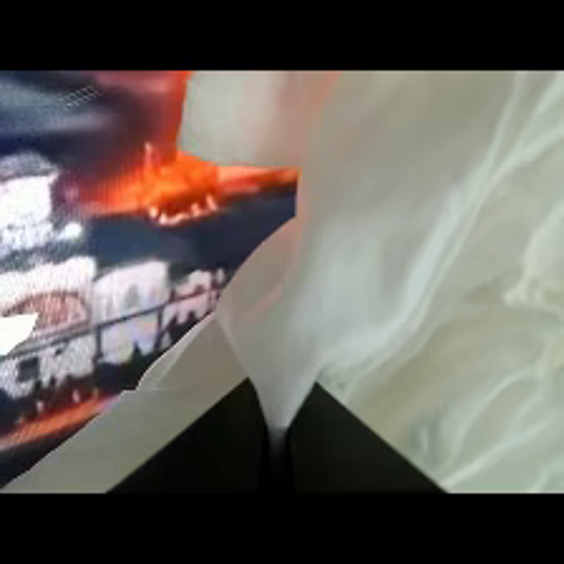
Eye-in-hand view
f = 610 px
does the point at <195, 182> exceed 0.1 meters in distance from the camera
yes
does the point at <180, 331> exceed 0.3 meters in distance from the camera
no
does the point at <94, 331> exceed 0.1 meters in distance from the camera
yes
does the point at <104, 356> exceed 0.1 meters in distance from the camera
yes
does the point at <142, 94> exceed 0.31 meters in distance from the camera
no
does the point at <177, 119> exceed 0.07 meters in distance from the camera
yes
